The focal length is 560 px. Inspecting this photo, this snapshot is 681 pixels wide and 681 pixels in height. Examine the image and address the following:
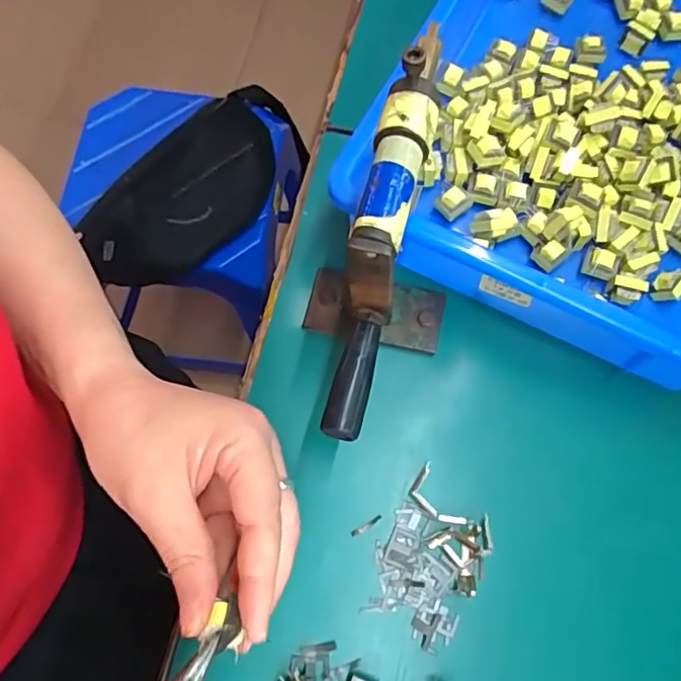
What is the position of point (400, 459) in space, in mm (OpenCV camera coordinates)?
(34, 67, 311)

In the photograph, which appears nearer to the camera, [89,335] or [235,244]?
[89,335]

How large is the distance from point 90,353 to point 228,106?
537 mm

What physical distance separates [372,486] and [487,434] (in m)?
0.07

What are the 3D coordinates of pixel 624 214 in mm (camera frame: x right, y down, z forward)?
(174, -77, 341)

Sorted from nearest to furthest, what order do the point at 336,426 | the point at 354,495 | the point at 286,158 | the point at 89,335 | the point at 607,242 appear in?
the point at 336,426 < the point at 89,335 < the point at 354,495 < the point at 607,242 < the point at 286,158

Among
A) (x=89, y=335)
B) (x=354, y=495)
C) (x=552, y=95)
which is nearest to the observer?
(x=89, y=335)

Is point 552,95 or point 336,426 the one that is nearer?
point 336,426

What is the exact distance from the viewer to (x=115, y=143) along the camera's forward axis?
0.75 meters

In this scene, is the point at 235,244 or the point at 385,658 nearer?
the point at 385,658

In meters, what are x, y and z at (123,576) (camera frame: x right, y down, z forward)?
(-0.148, 0.163, 0.385)

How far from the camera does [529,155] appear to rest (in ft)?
1.16

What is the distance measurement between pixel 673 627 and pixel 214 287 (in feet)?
1.92

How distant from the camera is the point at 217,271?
69.6cm

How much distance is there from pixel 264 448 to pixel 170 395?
1.96 inches

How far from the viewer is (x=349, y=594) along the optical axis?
0.950ft

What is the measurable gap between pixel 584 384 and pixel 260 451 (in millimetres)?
202

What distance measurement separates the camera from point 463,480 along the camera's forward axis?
12.16 inches

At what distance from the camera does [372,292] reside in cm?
25.2

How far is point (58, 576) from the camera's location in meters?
0.36

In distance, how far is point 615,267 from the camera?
0.34m

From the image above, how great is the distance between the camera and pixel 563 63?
390 mm

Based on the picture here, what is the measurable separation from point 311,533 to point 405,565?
5.3 cm
